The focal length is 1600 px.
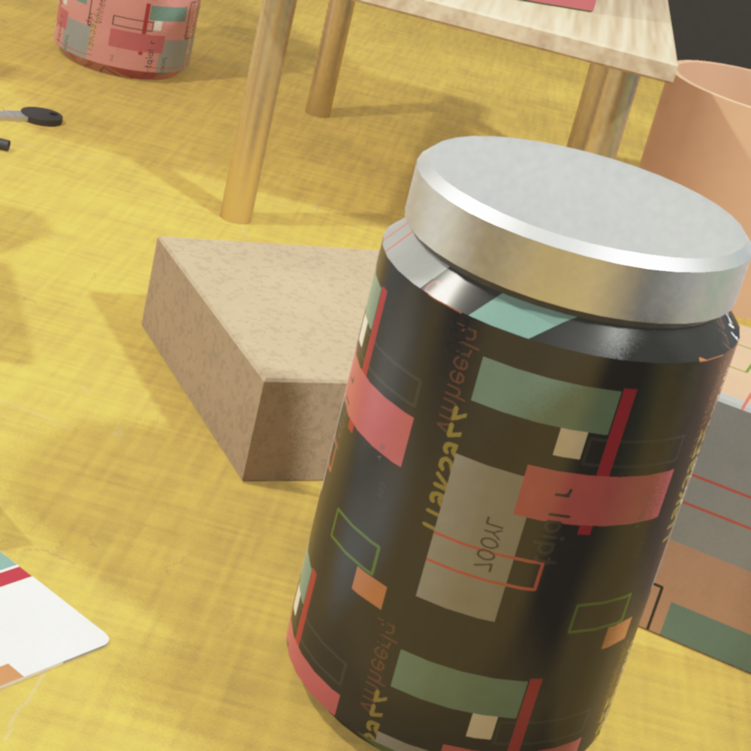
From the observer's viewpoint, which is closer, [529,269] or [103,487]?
[529,269]

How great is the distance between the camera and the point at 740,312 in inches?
26.86

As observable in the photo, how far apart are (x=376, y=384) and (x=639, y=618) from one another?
8.2 cm

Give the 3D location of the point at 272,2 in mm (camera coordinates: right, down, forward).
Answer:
(-39, -142, 609)

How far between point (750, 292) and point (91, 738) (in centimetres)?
42.2

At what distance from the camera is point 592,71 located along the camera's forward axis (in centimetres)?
79.3

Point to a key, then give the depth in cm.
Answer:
(34,116), 70.3 cm

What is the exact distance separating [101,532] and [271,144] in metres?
0.378

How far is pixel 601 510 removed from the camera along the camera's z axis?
12.68 inches

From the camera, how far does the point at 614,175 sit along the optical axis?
1.151 feet

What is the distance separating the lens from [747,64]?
113.1cm

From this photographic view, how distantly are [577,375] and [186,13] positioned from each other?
544mm

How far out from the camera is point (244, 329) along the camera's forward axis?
1.529 feet

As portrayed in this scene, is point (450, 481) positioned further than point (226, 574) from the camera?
No

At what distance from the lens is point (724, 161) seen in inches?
25.99

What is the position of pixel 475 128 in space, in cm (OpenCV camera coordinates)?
(5.4, -13.5, 87.2)

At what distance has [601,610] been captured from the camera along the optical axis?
0.336 meters

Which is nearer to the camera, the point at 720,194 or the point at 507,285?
the point at 507,285
